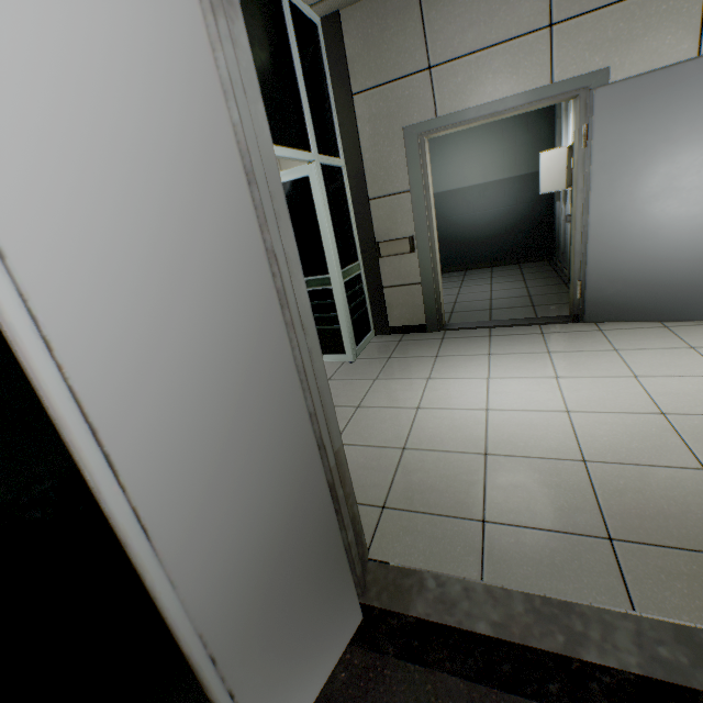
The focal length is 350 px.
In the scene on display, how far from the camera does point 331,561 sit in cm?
118

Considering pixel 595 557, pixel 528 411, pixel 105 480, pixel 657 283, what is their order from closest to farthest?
pixel 105 480 → pixel 595 557 → pixel 528 411 → pixel 657 283

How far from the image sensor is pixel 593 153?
304 cm

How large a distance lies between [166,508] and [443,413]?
7.06 feet

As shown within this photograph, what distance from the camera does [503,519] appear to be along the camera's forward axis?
5.48ft

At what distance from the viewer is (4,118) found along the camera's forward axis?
1.65ft

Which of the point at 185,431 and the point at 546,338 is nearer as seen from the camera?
the point at 185,431

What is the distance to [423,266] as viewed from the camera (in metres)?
3.99

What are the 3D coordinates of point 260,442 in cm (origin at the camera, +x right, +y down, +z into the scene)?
(-23, 23, 91)

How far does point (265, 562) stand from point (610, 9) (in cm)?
435

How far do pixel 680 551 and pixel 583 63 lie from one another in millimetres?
3595

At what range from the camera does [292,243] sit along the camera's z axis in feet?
3.69

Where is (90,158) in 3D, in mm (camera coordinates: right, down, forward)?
(-434, -321, 584)

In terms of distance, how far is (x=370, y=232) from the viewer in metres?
4.05

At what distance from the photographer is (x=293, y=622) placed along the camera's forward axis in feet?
3.45

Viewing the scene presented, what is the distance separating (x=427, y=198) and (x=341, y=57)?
62.8 inches

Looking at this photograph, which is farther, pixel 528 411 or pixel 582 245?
pixel 582 245

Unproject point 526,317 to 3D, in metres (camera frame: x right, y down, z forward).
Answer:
(2.01, -0.38, 4.03)

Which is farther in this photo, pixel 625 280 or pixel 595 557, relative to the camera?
pixel 625 280

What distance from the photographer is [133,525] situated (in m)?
0.66

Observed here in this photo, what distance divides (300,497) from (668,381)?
274 cm

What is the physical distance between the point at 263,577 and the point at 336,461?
0.48 metres

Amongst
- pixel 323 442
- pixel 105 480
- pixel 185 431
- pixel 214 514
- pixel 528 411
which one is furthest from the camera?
pixel 528 411
